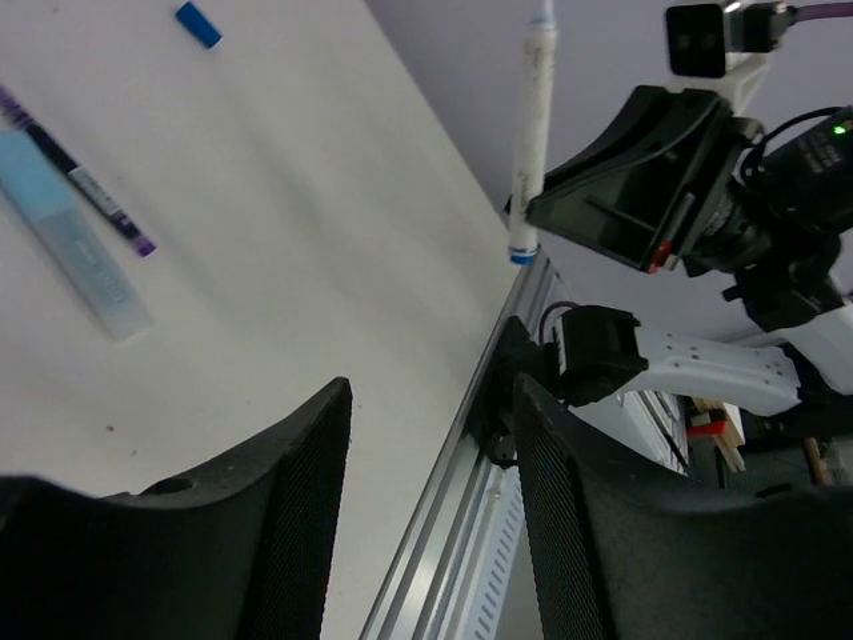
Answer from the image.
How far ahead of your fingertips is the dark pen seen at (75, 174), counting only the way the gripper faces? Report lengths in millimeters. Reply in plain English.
Along the gripper's pointing direction, the dark pen seen at (75, 174) lies ahead of the fingertips by 168 millimetres.
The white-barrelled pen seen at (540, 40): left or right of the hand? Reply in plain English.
To reach the white-barrelled pen seen at (540, 40), the hand has to go right.
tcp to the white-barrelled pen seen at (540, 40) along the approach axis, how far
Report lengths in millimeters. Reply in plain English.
Depth-wise, along the approach, the white-barrelled pen seen at (540, 40) lies in front of the fingers by 165 millimetres.
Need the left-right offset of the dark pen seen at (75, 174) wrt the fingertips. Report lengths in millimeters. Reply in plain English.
Measured sideways from the fingers, the position of the dark pen seen at (75, 174) is 199 millimetres left.
